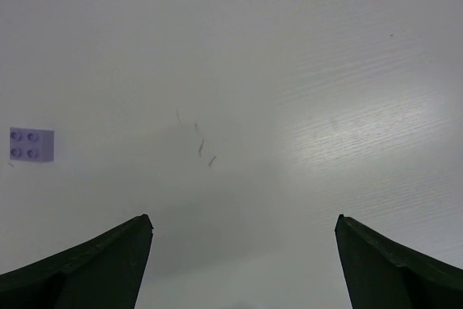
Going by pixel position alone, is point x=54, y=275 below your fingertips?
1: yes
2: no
1
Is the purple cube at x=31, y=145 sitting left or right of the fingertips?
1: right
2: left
2
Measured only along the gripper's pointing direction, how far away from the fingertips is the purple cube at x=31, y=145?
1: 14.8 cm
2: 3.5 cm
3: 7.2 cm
1
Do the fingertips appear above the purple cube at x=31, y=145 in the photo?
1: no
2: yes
1
